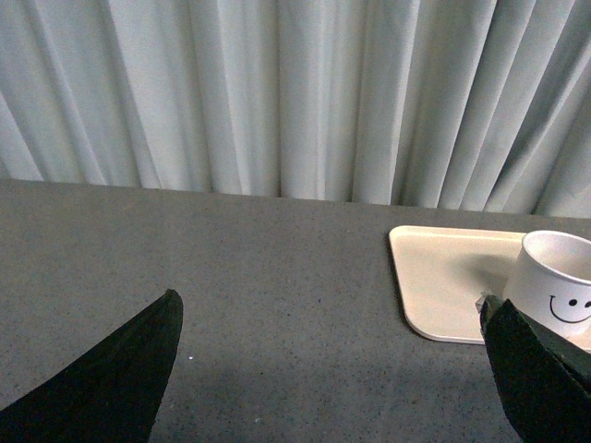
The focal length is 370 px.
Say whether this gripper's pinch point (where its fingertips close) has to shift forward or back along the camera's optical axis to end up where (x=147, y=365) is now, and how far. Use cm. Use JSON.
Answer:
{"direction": "back", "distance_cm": 2.1}

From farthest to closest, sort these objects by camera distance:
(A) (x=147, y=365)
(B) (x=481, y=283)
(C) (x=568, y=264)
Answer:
(B) (x=481, y=283) > (C) (x=568, y=264) > (A) (x=147, y=365)

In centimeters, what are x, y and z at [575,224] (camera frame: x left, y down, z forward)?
(-48.5, -0.4, 63.0)

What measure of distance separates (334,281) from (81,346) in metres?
0.296

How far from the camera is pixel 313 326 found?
1.348ft

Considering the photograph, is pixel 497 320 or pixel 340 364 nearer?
pixel 497 320

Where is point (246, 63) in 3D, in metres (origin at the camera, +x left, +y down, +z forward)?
(0.077, -0.257, 0.576)

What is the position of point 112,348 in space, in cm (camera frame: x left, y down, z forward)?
(3.8, 2.5, 7.5)

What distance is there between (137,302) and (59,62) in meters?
0.414

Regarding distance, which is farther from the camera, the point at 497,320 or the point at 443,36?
the point at 443,36

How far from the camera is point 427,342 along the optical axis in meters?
0.394

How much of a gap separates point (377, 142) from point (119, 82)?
0.424m

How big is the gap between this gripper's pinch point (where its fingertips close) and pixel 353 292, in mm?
372

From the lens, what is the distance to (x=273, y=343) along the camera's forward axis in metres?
0.389

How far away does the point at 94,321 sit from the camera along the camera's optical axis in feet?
1.347

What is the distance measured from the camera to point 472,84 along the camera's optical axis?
0.531 m

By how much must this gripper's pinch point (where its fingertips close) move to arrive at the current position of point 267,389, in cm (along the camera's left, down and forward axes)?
(3.5, 13.0, 24.0)

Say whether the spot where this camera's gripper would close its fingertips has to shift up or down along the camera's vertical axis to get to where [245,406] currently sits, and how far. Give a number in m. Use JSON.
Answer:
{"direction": "down", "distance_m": 0.139}

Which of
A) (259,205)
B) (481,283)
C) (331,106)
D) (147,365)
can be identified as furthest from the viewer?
(259,205)

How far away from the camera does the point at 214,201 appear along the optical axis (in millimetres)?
680

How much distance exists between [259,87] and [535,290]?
481 mm

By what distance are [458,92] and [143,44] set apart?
0.473m

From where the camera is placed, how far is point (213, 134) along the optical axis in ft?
2.061

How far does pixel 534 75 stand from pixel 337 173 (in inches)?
12.86

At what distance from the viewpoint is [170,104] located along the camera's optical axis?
2.049 feet

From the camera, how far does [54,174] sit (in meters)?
0.727

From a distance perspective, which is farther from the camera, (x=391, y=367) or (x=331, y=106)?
(x=331, y=106)
